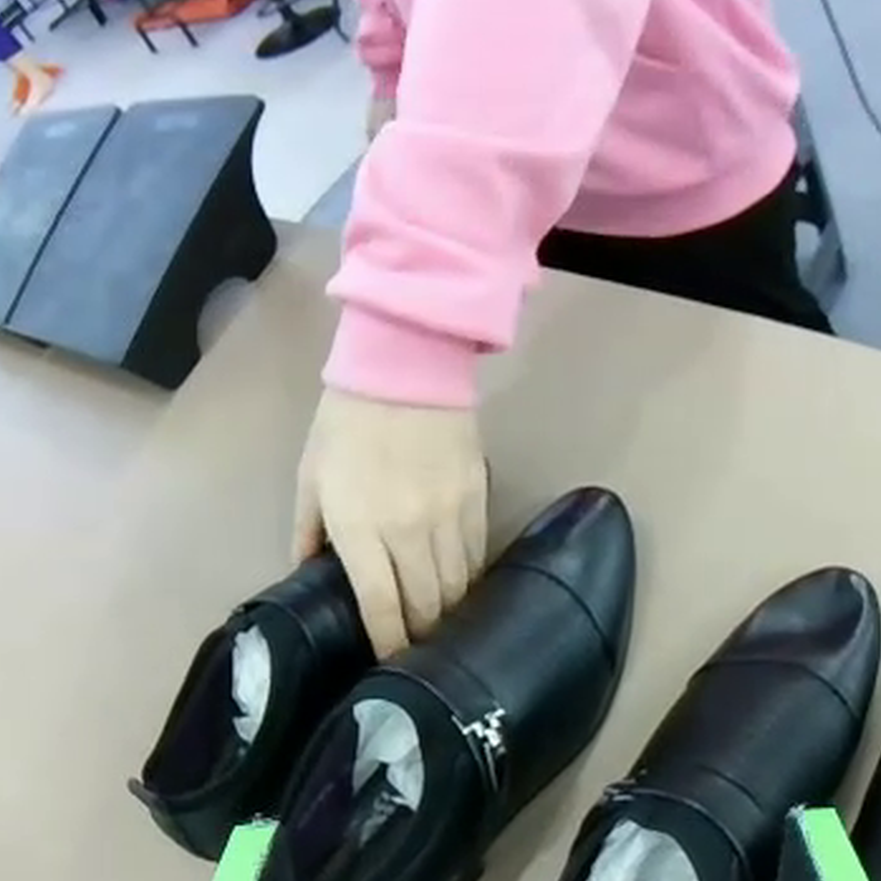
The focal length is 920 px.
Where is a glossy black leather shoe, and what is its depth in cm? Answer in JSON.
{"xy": [210, 778], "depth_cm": 42.7}
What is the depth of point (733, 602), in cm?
46.8
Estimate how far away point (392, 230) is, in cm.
42.1
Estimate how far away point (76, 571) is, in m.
0.640
